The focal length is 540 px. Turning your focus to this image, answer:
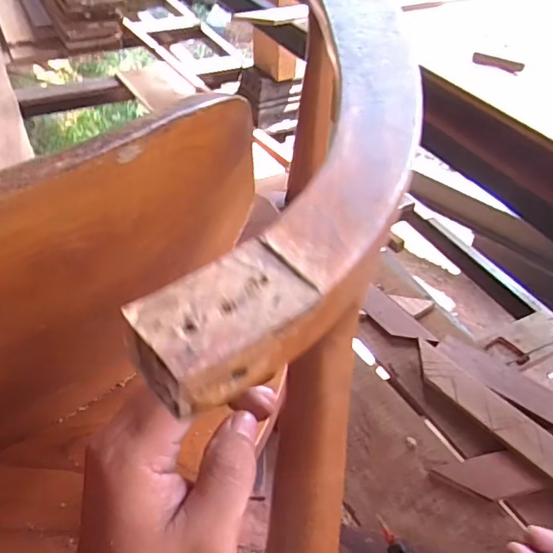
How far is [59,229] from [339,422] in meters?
0.160

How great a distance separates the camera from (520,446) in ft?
2.673

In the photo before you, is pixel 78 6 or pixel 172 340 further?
pixel 78 6

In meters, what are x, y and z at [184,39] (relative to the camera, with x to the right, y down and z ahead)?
(-0.392, -1.008, 2.264)

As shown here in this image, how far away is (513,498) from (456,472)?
80 mm

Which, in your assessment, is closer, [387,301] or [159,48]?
[387,301]

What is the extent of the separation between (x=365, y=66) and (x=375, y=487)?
0.645m

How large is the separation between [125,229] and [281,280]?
0.143m

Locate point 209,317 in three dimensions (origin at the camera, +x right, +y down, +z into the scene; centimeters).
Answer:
(-2.0, 1.2, 16.3)

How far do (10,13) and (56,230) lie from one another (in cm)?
214.6

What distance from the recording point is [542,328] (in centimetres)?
102.3

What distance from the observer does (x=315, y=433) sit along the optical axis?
0.809ft

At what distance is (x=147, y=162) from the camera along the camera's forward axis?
271mm

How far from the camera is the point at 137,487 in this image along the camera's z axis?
21.7 cm

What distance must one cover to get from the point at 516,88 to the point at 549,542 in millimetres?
501

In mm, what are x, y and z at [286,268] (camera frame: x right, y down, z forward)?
(3, -3, 179)

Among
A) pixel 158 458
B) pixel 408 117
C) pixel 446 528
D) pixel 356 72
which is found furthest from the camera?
pixel 446 528

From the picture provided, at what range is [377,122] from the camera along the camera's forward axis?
247 millimetres

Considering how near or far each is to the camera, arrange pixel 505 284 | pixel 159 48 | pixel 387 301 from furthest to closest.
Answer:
pixel 159 48
pixel 505 284
pixel 387 301

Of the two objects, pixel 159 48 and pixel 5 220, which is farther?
pixel 159 48

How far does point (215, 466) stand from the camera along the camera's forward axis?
0.734 feet

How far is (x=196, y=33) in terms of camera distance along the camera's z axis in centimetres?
224.6

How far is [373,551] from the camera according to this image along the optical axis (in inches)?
27.93
